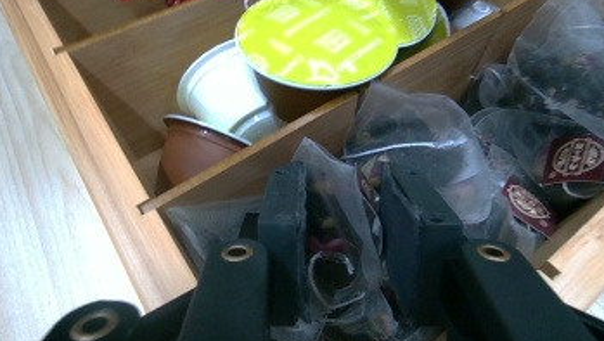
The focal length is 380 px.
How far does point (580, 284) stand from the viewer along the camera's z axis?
8.5cm

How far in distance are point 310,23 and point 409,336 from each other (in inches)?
3.79

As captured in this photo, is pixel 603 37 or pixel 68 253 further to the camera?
pixel 68 253

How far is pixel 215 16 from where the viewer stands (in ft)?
0.477

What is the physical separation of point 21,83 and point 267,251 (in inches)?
8.75

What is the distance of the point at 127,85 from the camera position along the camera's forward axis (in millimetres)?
145

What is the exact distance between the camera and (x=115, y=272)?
16.1 cm

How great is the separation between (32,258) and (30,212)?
24 mm

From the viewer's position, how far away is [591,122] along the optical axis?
12.1 centimetres

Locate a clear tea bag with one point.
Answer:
(333, 186)

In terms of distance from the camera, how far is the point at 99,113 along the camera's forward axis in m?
0.111

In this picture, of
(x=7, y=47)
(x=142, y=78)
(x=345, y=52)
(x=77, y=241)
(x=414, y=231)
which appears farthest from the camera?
(x=7, y=47)

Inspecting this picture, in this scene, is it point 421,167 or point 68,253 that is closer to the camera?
point 421,167

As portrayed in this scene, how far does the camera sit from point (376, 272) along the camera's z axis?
0.089 meters

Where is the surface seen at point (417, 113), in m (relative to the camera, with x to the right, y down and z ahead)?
(0.037, -0.018, 0.120)

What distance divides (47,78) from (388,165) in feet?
0.353

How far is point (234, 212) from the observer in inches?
3.70

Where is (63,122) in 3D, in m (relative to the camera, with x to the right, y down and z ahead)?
(-0.069, -0.014, 0.109)
